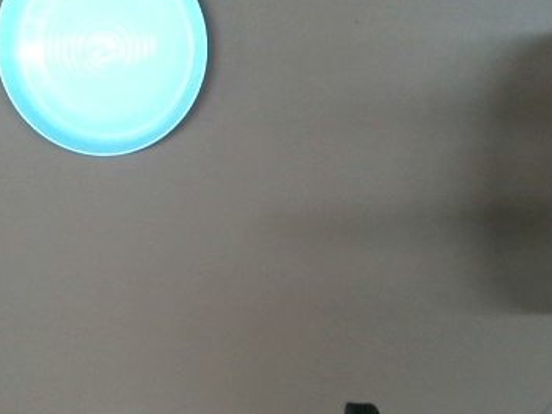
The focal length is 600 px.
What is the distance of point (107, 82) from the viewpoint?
20.41 inches

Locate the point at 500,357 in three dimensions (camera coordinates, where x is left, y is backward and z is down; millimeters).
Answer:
(-215, -606, 146)

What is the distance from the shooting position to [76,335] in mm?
577

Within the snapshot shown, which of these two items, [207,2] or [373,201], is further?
[373,201]

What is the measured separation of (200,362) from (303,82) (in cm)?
28.7

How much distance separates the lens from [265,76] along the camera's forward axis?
0.533m

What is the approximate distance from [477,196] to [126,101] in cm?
32.9

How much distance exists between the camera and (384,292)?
1.918 ft

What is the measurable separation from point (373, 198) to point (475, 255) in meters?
0.111

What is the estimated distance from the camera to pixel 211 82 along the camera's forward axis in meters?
0.531

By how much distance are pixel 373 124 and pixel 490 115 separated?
0.103m

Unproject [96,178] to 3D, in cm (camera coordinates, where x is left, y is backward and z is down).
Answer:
(16.7, -54.4, -2.7)

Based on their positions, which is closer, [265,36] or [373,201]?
[265,36]

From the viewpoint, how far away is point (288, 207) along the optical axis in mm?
561

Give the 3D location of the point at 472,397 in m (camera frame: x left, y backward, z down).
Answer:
(-0.192, -0.614, 0.189)

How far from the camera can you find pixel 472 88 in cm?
54.7

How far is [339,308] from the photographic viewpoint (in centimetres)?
58.6

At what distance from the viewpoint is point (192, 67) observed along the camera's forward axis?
1.688 feet

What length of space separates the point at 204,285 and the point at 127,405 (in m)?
0.154

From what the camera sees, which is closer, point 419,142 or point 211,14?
point 211,14

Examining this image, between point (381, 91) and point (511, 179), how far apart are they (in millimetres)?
144
